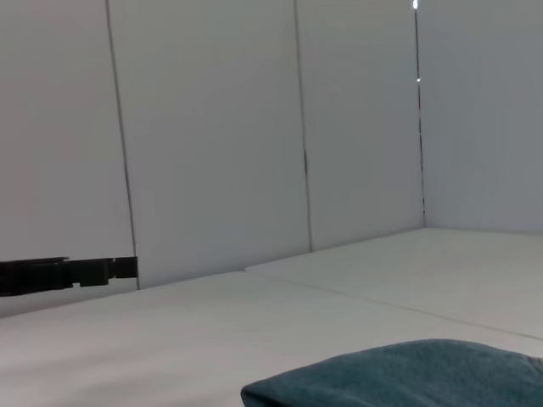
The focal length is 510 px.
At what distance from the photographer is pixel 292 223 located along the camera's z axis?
1.057m

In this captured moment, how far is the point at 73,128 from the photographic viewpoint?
0.807 meters

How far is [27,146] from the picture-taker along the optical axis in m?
0.771

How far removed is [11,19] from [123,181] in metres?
0.283

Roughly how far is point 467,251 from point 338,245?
0.883 ft

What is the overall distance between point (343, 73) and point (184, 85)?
1.252ft

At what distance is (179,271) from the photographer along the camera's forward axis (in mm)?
914

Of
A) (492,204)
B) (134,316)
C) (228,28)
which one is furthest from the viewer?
(492,204)

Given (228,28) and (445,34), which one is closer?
(228,28)

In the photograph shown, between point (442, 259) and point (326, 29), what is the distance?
1.748 ft

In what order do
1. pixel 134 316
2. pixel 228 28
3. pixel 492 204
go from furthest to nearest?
pixel 492 204 → pixel 228 28 → pixel 134 316

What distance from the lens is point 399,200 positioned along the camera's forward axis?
1243 mm

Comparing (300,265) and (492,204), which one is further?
(492,204)

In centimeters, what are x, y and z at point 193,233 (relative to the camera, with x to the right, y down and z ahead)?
(-15.2, 5.2, 92.8)

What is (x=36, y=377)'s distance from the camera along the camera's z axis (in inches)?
19.83

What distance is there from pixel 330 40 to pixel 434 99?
0.307 m

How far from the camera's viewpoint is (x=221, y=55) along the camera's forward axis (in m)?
0.954

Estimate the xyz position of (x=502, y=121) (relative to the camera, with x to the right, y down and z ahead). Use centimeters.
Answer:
(48.5, -17.9, 111.5)

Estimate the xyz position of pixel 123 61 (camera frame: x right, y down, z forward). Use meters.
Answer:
(-0.251, -0.235, 0.848)

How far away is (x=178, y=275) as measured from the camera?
35.96 inches

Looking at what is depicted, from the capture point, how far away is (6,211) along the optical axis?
755mm

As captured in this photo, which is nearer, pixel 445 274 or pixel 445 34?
pixel 445 274

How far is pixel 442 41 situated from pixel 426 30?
0.053m
